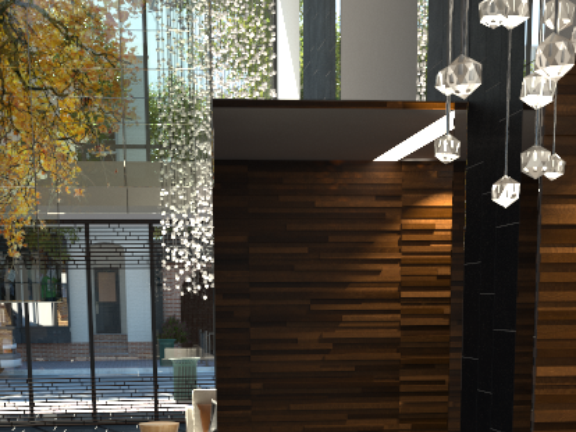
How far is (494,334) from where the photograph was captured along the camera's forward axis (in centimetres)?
685

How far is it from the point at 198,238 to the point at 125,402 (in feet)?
3.49

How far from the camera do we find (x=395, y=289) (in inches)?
412

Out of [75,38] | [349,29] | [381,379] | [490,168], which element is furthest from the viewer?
[381,379]

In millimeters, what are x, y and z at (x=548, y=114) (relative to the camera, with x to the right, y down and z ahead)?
(1269, -466, 6234)

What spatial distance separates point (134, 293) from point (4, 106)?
4.69 feet

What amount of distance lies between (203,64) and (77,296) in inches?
64.0

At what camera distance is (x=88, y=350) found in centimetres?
724

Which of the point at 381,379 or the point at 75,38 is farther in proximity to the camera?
the point at 381,379

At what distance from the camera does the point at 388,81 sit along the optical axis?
24.8ft

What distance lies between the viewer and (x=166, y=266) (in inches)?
289

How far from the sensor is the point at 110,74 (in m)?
6.45

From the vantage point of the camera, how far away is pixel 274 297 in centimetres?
1031

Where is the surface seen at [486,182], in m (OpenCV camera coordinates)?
(1.12, -0.17, 7.16)

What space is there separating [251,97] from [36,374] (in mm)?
2045

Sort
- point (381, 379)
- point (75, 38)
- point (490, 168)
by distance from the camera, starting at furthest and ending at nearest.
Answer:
1. point (381, 379)
2. point (490, 168)
3. point (75, 38)

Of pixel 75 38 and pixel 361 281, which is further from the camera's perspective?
pixel 361 281

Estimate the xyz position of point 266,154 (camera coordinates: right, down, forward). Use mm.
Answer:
(-173, -455, 10074)

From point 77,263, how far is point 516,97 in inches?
104

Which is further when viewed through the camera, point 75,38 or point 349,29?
point 349,29

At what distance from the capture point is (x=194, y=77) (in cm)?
650

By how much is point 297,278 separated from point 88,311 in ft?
11.0

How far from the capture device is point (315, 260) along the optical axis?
10.4 metres
